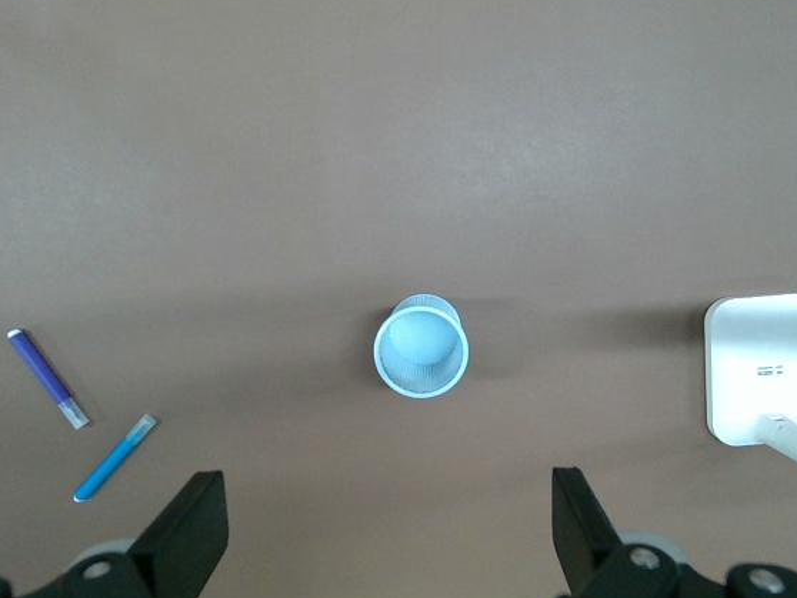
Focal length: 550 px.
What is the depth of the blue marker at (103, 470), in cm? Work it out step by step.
Physical span ~ 13.7 cm
Edges: (76, 501), (153, 416)
Span in pixels = sqrt((153 - 76)**2 + (501 - 416)**2) = 115 px
Distance = focal length * physical span / span in pixels = 550 * 13.7 / 115 = 65.5 cm
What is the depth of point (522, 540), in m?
0.642
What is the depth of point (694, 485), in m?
0.630
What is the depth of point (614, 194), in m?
0.591
